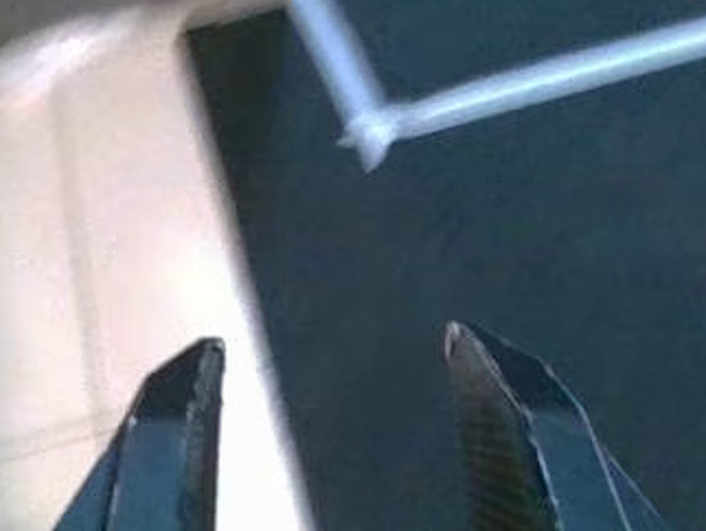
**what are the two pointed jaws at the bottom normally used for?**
gripping and picking things up

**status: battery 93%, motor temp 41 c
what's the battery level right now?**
93%

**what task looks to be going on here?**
not clear, nothing's being held

**What is the depth value of the spot at pixel (132, 437) in centimeters?**
8.6 cm

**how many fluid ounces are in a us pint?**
16 fluid ounces

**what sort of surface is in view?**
there's a dark, flat mat-like surface with a pale, bright area beside it.

**Of the two, the black mat seen at (608, 229) and the spot at pixel (77, 523), which one is farther back?**
the black mat seen at (608, 229)

